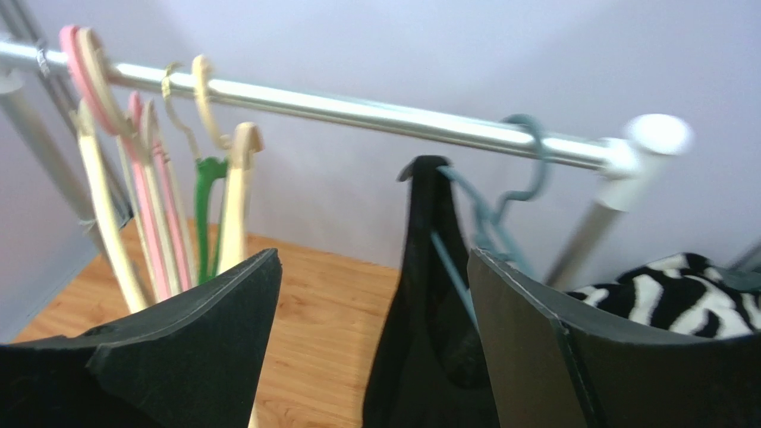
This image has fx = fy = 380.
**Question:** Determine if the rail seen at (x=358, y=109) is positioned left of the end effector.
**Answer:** Yes.

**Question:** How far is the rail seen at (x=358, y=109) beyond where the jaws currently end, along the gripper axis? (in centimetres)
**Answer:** Approx. 13.2 cm.

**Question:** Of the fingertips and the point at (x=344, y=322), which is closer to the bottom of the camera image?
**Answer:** The point at (x=344, y=322).

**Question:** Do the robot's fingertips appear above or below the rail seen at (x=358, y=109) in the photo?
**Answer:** Below.

